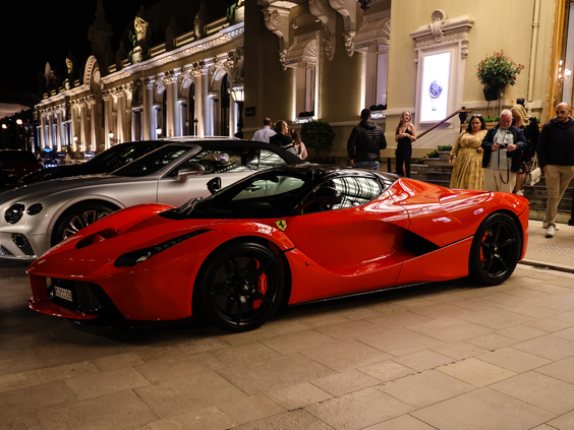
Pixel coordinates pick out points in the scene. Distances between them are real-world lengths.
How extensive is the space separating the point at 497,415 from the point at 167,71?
40.5 metres

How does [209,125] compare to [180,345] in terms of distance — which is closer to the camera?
[180,345]

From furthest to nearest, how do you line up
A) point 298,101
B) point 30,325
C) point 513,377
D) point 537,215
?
point 298,101 > point 537,215 > point 30,325 > point 513,377

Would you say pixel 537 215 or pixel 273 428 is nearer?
pixel 273 428

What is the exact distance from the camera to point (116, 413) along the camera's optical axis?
279 cm

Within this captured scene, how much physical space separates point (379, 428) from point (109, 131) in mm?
55397

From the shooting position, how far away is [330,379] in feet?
10.6

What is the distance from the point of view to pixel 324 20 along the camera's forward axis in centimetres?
2045

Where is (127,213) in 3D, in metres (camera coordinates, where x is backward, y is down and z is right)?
(-4.88, -0.01, -1.43)

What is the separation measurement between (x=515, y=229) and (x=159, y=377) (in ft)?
13.1

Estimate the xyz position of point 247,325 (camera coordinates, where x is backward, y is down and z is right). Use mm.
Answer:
(-4037, 827, -292)

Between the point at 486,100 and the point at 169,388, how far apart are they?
40.8 feet

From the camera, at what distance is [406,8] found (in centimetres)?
1561

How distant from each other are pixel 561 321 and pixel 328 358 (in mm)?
2161

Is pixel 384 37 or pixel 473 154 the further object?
pixel 384 37

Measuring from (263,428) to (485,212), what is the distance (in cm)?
354

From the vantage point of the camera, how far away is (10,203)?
5.88 m

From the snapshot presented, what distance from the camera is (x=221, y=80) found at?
33.9 m

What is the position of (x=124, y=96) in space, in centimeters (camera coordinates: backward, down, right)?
(-4978, -1087, -1481)

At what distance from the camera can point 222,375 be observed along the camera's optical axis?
129 inches

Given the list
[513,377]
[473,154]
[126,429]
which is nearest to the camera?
[126,429]

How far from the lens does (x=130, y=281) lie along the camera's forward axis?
3.58 meters

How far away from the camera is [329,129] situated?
19.7m
